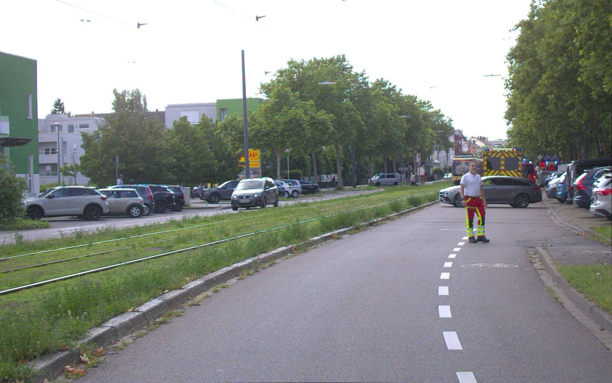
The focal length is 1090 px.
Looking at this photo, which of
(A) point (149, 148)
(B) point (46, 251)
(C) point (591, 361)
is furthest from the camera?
(A) point (149, 148)

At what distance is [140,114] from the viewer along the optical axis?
259ft

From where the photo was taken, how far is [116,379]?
26.7 feet

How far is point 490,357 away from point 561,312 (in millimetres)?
2852

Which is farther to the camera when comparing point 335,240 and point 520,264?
point 335,240

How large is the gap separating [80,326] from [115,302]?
10.9ft

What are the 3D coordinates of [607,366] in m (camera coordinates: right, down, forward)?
(2.36, 1.38, 8.49)

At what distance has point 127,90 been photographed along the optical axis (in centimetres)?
7884

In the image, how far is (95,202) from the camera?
4893cm

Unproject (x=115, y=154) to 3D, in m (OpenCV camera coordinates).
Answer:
(-12.80, -2.20, 74.19)

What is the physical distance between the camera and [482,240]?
23.6m

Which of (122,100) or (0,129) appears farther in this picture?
(122,100)

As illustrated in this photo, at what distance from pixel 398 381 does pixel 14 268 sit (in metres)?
12.6

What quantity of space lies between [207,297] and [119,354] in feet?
13.2

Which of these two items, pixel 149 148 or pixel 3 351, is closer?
pixel 3 351

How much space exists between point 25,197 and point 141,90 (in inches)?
1566

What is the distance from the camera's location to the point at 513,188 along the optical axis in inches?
1947

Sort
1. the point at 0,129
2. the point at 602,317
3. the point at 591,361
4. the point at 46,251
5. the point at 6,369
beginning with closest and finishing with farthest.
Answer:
the point at 6,369 → the point at 591,361 → the point at 602,317 → the point at 46,251 → the point at 0,129

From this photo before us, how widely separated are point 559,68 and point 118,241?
28.0 meters

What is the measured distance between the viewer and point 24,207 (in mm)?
40965

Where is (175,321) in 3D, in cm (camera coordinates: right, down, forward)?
(-130, 134, 1102)

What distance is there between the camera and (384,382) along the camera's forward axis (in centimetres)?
791

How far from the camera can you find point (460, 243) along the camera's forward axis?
921 inches
